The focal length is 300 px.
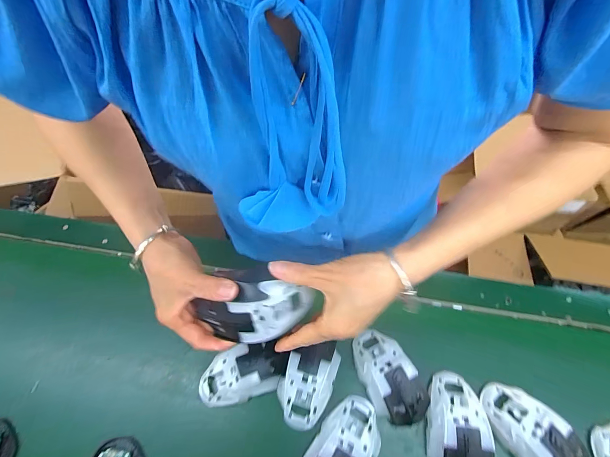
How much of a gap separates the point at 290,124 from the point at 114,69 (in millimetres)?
95

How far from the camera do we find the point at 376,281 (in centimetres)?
24.8

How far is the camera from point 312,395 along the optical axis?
36.3cm

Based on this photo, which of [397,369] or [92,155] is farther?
[397,369]

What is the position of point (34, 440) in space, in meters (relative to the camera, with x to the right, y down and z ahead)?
(-0.332, 0.260, 0.370)

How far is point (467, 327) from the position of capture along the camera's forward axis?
0.681 metres

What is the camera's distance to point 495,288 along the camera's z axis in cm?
45.3

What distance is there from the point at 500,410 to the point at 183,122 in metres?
0.447

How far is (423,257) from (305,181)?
0.406 feet

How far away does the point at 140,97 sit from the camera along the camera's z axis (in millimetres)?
165

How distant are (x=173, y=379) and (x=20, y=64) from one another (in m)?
0.374

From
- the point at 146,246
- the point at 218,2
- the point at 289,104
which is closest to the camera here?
the point at 218,2

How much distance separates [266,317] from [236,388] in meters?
0.149

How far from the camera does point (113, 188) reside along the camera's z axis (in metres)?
0.305

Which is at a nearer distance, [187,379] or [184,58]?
[184,58]

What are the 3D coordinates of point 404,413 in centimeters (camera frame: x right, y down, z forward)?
(12.1, 22.4, 36.6)

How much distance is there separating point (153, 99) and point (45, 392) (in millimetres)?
450

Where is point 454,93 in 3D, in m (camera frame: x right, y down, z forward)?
(0.072, -0.066, 0.146)

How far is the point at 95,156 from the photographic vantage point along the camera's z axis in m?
0.309

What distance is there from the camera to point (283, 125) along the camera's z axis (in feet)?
0.559

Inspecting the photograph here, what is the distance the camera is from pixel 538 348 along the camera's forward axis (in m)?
0.581

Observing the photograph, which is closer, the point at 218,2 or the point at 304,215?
the point at 218,2

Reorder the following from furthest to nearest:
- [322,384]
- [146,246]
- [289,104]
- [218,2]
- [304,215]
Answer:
[322,384], [146,246], [304,215], [289,104], [218,2]
